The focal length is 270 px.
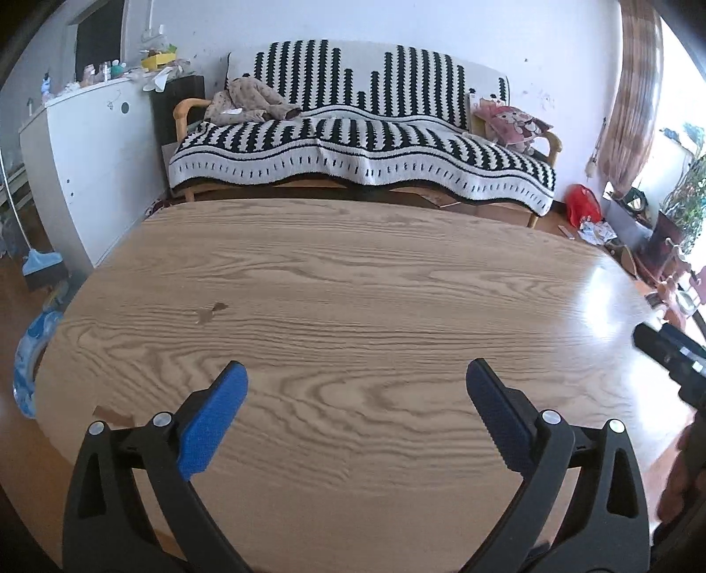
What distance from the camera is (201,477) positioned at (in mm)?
155

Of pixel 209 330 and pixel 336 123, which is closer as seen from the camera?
pixel 209 330

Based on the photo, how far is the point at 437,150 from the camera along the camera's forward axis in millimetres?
862

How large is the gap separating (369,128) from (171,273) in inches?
34.47

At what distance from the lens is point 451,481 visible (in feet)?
0.56

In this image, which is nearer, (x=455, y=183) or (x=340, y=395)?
(x=340, y=395)

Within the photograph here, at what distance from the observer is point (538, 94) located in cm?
118.0

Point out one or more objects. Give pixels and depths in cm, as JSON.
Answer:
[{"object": "bare oak-grain wooden table", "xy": [353, 282], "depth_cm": 33.7}]

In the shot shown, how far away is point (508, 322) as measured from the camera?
0.30m

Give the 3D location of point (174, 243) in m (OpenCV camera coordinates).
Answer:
(-0.297, -0.071, 0.375)

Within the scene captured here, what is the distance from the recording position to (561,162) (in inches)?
59.68

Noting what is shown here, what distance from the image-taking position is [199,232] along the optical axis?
0.40 meters

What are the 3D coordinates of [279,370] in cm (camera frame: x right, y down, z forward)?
(-7.1, 8.0, 24.1)

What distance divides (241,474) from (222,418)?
138mm

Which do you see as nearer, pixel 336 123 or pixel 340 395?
pixel 340 395

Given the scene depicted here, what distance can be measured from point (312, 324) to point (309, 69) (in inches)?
55.15

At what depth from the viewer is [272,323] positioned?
0.28 metres

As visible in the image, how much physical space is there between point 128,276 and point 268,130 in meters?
0.78
